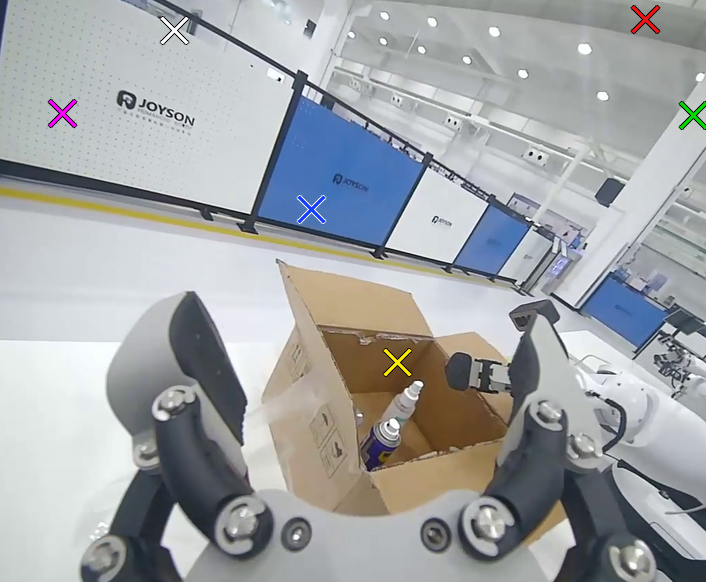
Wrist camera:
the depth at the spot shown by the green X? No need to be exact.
5.0 m, roughly.
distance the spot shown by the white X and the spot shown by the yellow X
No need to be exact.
Approximately 2.1 m.
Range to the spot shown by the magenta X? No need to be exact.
About 1.7 m.
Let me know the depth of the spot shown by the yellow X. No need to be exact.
I'd say 0.7 m.
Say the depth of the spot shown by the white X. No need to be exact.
Looks like 1.7 m.
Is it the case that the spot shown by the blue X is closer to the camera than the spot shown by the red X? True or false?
true
